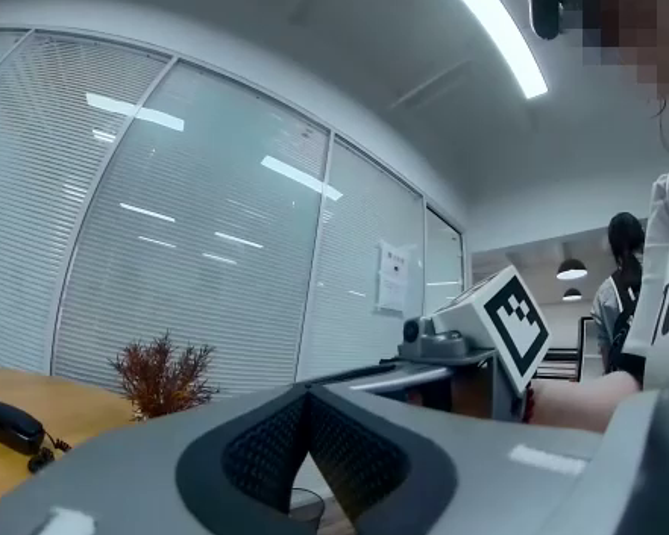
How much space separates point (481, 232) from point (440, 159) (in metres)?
1.01

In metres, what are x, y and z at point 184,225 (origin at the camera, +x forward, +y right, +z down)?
(0.851, -0.635, -0.188)

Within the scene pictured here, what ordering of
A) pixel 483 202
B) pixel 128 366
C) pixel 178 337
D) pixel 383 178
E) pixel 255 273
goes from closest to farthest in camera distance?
pixel 128 366 < pixel 178 337 < pixel 255 273 < pixel 383 178 < pixel 483 202

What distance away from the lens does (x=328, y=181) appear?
137.9cm

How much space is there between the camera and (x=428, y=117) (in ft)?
7.83

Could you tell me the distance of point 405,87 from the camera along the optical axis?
199.8 centimetres

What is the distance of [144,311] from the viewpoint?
706mm

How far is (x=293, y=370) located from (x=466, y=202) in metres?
2.95

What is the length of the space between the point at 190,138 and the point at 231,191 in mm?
344

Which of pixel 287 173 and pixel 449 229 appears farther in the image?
pixel 449 229

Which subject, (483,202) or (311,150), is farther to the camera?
(483,202)

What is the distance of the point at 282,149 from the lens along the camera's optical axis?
1219 millimetres

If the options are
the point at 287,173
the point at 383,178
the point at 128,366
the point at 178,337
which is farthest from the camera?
the point at 383,178

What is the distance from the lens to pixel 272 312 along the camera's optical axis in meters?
1.04

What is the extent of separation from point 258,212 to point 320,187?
44.8cm

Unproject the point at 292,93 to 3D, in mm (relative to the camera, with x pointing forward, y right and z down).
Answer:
(1338, -267, -1196)

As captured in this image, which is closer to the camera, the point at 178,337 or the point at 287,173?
the point at 178,337

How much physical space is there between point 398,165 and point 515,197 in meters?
1.68

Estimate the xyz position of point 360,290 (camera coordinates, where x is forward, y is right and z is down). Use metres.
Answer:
(1.405, 0.160, 0.140)

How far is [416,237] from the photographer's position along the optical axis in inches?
74.07

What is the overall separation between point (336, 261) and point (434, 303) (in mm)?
1131

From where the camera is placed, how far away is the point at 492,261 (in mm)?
2500

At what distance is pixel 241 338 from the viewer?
0.93 metres
